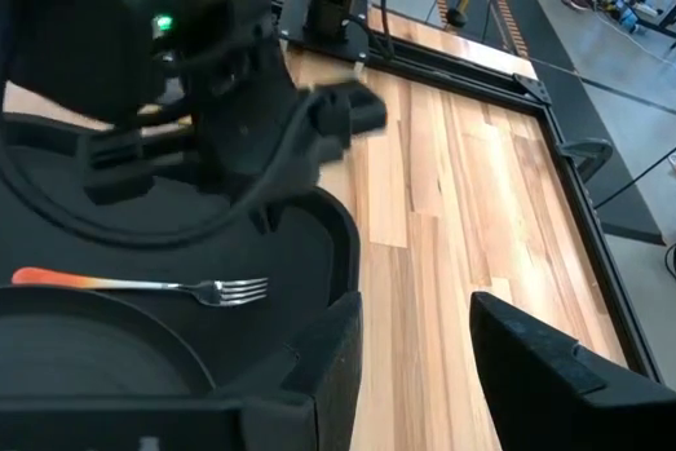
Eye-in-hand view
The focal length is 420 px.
Query: Which way should the end effector shift to line up with the fork at (x=213, y=292), left or right?
Result: left
Query: How far forward along the gripper's axis does the fork at (x=213, y=292) sit relative to the gripper's fingertips? Use metres. Round it.
Result: 0.21
